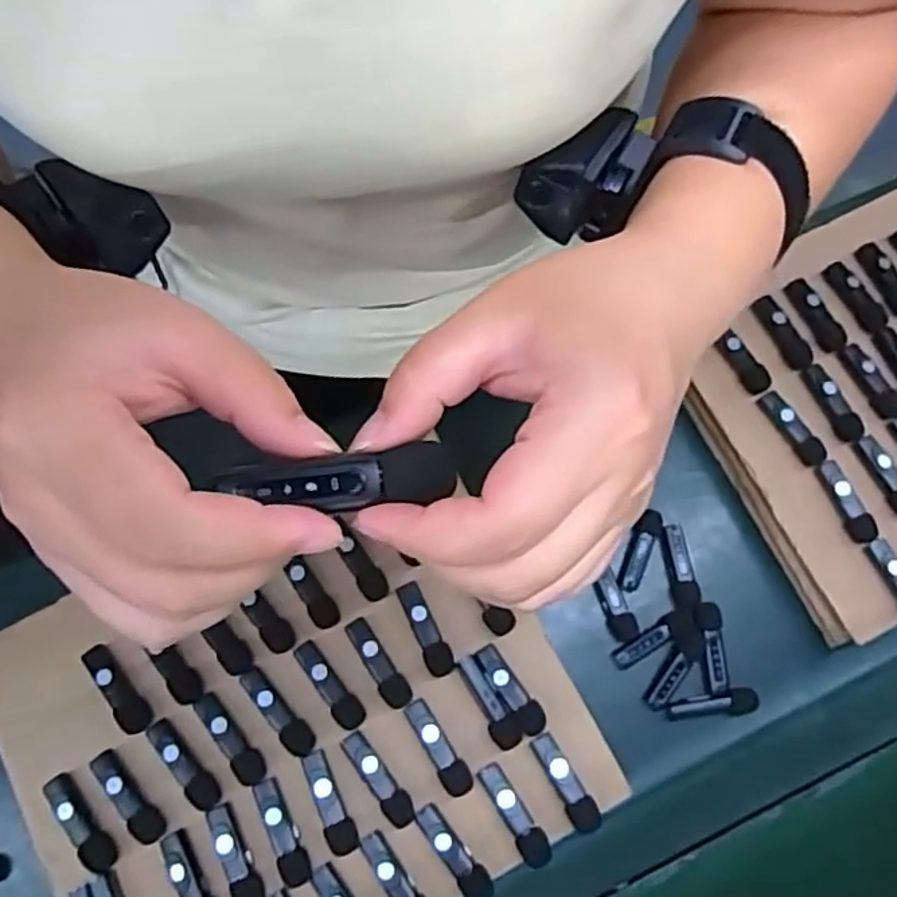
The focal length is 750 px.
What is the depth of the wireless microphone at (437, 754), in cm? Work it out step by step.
Edge pixels: (413, 699), (464, 794)
Actual span parallel to the image plane ≈ 7.0 cm
Apparent span = √((464 − 413)² + (794 − 699)²) = 108 px
Depth = focal length × actual span ÷ apparent span = 750 × 7.0 ÷ 108 = 48.6 cm
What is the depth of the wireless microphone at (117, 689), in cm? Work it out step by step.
Edge pixels: (89, 649), (144, 731)
Actual span parallel to the image plane ≈ 6.5 cm
Apparent span = √((144 − 89)² + (731 − 649)²) = 99 px
Depth = focal length × actual span ÷ apparent span = 750 × 6.5 ÷ 99 = 49.2 cm
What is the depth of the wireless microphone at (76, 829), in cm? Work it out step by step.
Edge pixels: (50, 779), (110, 870)
Actual span parallel to the image plane ≈ 6.8 cm
Apparent span = √((110 − 50)² + (870 − 779)²) = 109 px
Depth = focal length × actual span ÷ apparent span = 750 × 6.8 ÷ 109 = 46.8 cm
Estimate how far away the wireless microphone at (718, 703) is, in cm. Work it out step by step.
Edge pixels: (665, 708), (759, 701)
Actual span parallel to the image plane ≈ 7.2 cm
Apparent span = √((759 − 665)² + (708 − 701)²) = 94 px
Depth = focal length × actual span ÷ apparent span = 750 × 7.2 ÷ 94 = 57.4 cm
